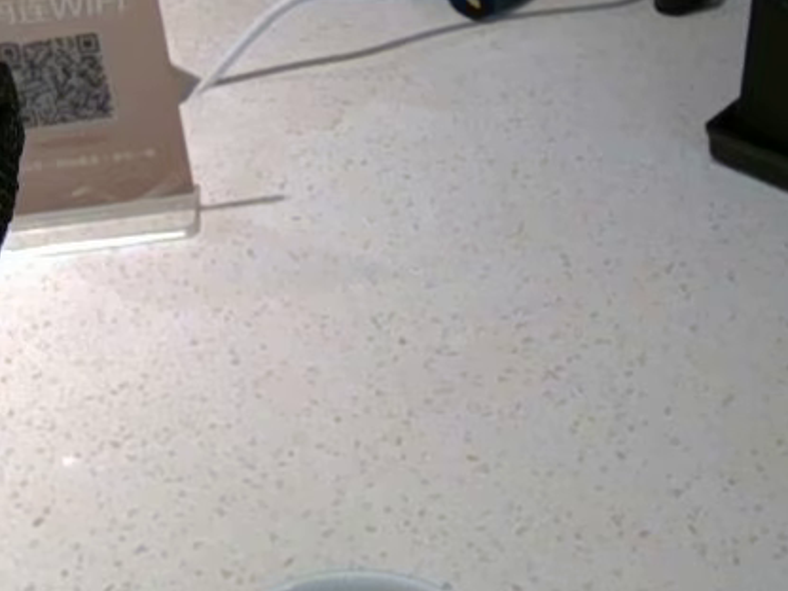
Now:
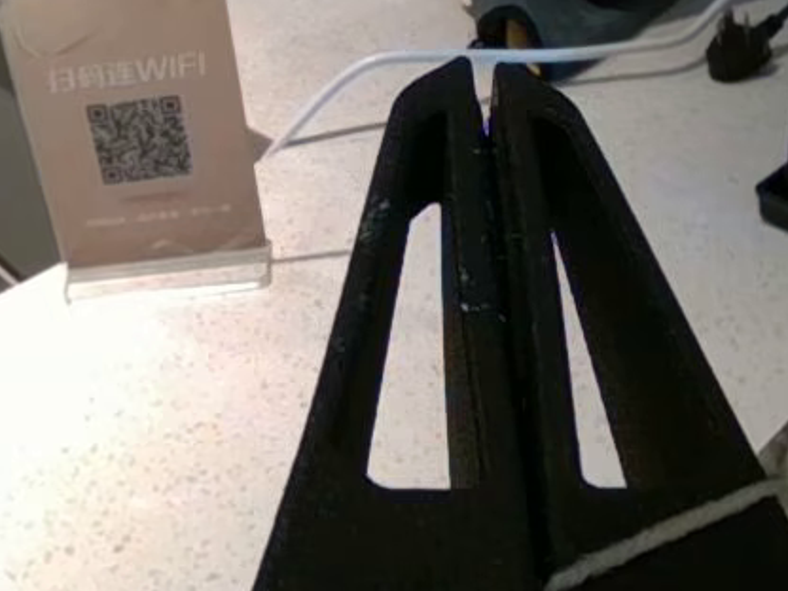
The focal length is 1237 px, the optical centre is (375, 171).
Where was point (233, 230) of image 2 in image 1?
[159, 175]
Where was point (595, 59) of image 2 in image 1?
out of view
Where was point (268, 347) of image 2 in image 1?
[197, 300]
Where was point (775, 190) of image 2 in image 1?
[725, 127]
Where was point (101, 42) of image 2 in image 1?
out of view
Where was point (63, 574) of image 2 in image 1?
out of view
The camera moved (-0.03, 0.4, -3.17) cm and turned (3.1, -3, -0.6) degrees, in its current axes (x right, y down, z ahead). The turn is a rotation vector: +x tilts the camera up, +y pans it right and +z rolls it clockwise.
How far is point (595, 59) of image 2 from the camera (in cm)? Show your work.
In image 1: out of view, so can't triangulate
Estimated depth: about 75.4 cm
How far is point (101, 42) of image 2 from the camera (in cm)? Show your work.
In image 1: out of view, so can't triangulate
Estimated depth: about 55.2 cm
